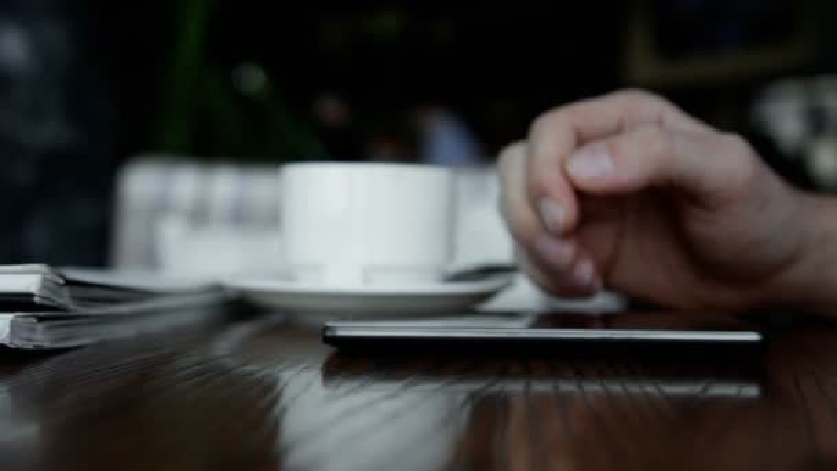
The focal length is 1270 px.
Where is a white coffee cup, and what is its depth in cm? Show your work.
Location: (366, 222)
Edges: (281, 222), (452, 223)
Size in the image = √((452 − 281)² + (223 − 222)²) = 171 px
Actual size ≈ 8.4 cm
Depth = focal length × actual size / size in the image = 1270 × 8.4 / 171 = 62.4 cm
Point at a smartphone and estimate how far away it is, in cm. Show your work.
Location: (545, 332)
Edges: (322, 332), (760, 332)
Size in the image = 760 − 322 = 438 px
Actual size ≈ 15.7 cm
Depth = focal length × actual size / size in the image = 1270 × 15.7 / 438 = 45.5 cm
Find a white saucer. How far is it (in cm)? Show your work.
Location: (369, 296)
Edges: (226, 285), (510, 283)
Size in the image = √((510 − 226)² + (285 − 283)²) = 284 px
Actual size ≈ 13.1 cm
Depth = focal length × actual size / size in the image = 1270 × 13.1 / 284 = 58.6 cm
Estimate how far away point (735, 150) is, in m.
0.572
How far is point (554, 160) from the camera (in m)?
0.576
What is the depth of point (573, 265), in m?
0.621
